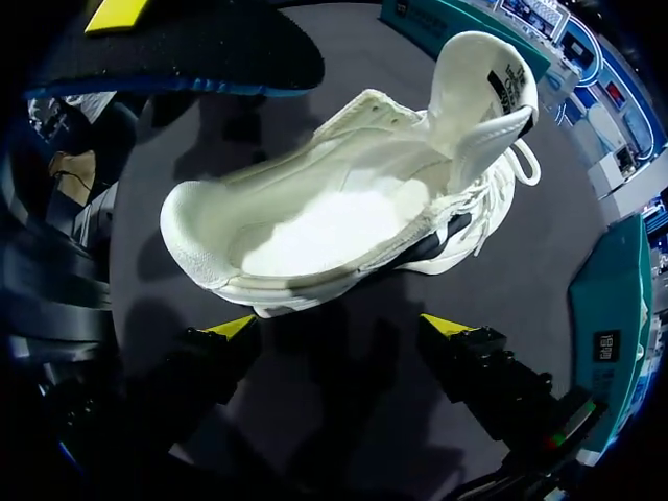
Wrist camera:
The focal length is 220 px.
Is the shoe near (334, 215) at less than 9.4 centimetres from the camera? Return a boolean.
False
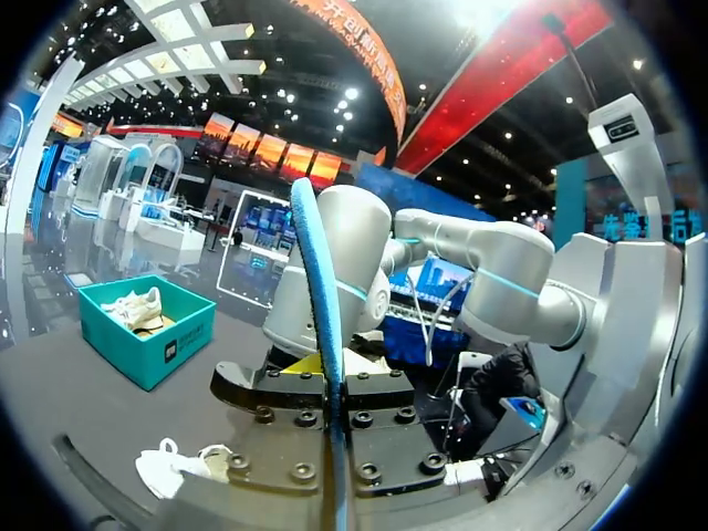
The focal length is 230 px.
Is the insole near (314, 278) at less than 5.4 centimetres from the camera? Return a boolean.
False
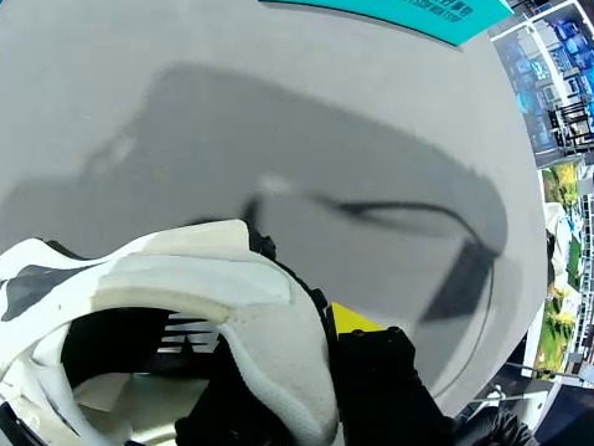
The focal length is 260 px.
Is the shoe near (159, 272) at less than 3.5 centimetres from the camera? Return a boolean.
False
